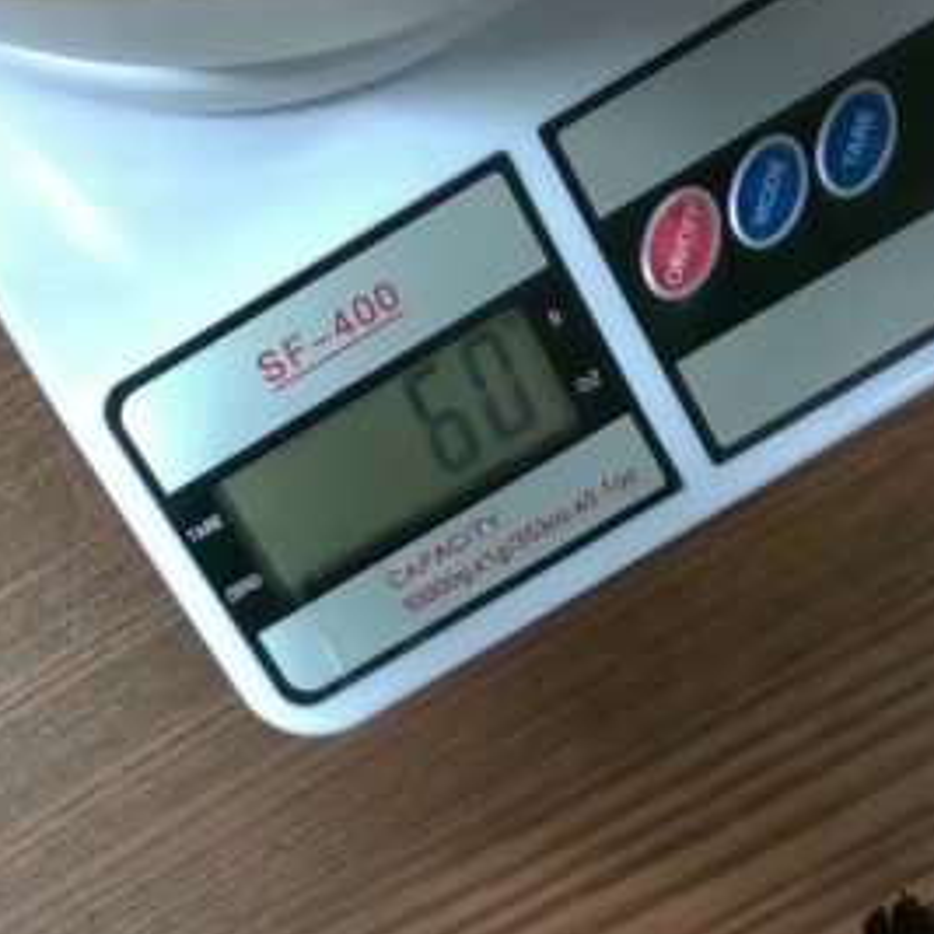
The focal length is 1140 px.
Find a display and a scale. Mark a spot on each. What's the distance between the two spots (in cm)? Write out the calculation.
Display: pixel (456, 421), depth ≈ 16.5 cm
Scale: pixel (449, 316), depth ≈ 16.2 cm
Gap in the image plane ≈ 1.5 cm
Depth gap = 16.5 - 16.2 = 0.3 cm
Distance = √(gap in the image plane² + depth gap²) = √(1.5² + 0.3²) = 1.5 cm
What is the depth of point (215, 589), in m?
0.168
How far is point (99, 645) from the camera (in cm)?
18.7
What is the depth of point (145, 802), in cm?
19.0
